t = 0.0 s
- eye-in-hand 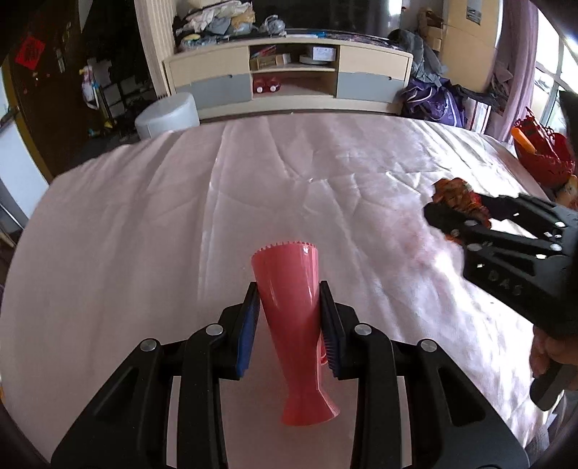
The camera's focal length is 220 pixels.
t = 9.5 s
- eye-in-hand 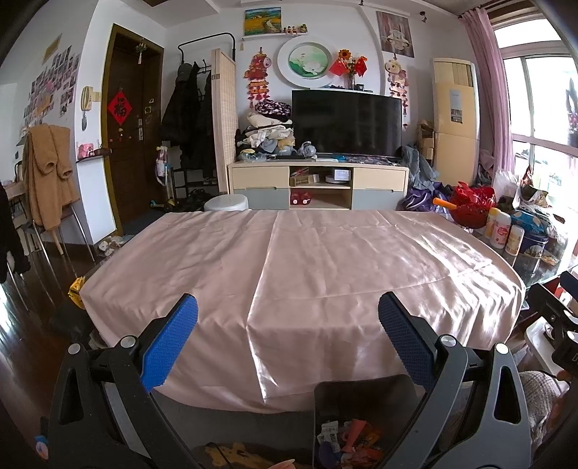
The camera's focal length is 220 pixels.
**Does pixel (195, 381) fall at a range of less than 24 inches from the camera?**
yes

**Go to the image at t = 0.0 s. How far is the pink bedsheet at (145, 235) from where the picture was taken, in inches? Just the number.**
6.9

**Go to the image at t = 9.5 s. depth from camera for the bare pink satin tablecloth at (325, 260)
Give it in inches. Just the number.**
17.7

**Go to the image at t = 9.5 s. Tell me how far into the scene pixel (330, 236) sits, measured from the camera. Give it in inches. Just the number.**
21.8

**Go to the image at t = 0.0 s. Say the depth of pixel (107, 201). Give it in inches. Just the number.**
8.1

